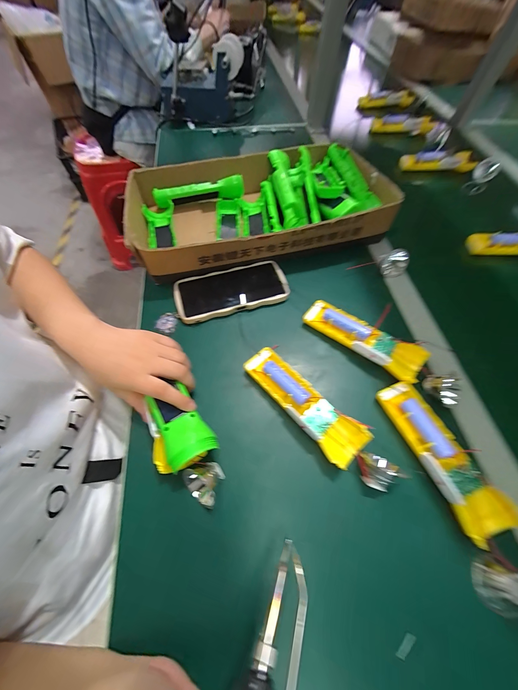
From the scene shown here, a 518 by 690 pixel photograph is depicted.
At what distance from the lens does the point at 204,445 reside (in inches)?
9.96

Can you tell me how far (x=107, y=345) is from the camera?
0.907 feet

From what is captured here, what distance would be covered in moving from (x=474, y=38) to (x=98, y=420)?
1.59m

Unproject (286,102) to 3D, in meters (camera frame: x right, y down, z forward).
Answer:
(0.084, -0.751, 0.787)

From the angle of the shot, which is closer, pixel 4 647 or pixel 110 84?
pixel 4 647

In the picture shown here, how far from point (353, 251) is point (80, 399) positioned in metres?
0.48

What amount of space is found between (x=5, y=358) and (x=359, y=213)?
1.486ft

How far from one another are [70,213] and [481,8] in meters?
2.12

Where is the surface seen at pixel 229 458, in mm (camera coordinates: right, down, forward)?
(-34, 131, 292)

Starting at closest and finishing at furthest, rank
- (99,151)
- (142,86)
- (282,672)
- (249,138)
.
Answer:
(282,672), (249,138), (142,86), (99,151)

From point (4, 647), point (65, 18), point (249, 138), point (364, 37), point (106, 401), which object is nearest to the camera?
point (4, 647)

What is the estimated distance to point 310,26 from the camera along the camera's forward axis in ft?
3.85

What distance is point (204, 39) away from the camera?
0.86 metres

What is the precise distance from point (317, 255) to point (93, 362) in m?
0.37

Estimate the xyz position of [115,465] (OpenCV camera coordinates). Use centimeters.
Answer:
(-18.0, 15.2, 31.9)

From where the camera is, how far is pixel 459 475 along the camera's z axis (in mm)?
259

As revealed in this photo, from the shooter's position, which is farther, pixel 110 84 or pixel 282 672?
pixel 110 84

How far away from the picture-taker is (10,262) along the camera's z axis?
29.9cm

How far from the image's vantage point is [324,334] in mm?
365

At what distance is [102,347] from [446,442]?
1.254 feet

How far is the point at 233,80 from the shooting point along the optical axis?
2.309 feet

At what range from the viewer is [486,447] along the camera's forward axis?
11.56 inches
